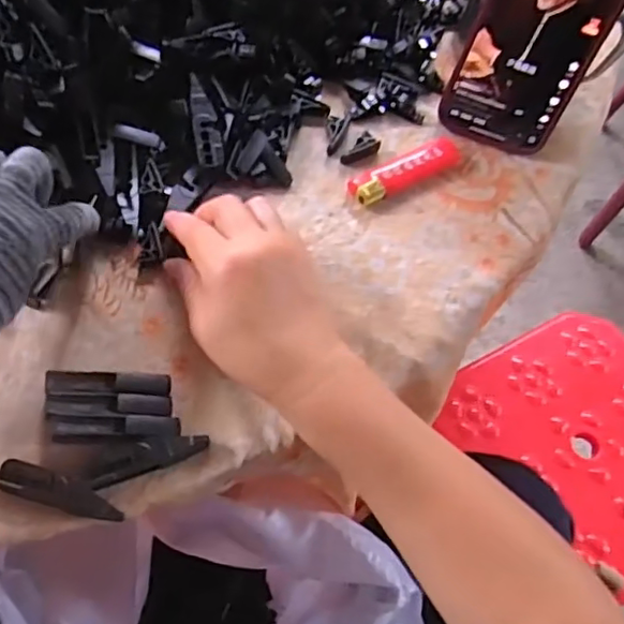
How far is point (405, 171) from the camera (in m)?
0.415
